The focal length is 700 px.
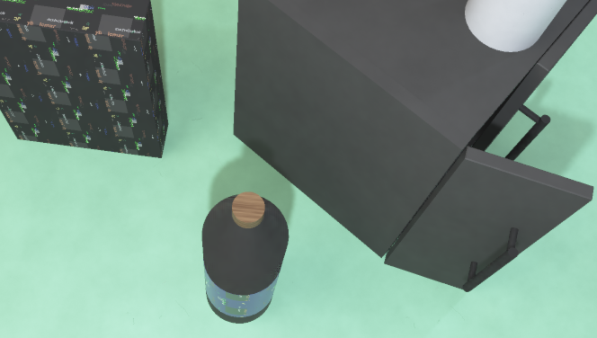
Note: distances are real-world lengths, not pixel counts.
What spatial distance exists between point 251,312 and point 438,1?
16.57 inches

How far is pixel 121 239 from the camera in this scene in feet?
3.05

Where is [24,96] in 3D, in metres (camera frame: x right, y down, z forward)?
(-0.335, -0.088, 0.853)

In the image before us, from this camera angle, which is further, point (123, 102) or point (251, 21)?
point (123, 102)

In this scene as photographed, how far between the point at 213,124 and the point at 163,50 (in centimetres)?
14.5

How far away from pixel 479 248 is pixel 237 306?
0.29 metres

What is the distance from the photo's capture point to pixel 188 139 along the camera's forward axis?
99.8cm

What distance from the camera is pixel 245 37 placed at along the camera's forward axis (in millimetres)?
771

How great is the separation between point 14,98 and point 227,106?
0.30 meters

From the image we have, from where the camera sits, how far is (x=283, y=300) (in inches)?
36.21

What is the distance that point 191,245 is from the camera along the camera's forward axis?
936 mm

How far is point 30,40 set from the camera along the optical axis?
737 mm

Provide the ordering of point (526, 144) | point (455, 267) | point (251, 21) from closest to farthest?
1. point (251, 21)
2. point (526, 144)
3. point (455, 267)

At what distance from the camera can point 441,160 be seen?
677 millimetres

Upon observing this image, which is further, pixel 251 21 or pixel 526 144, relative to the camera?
pixel 526 144

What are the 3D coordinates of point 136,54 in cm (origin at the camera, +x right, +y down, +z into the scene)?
(-17.2, -12.1, 74.1)

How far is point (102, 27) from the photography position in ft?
2.36
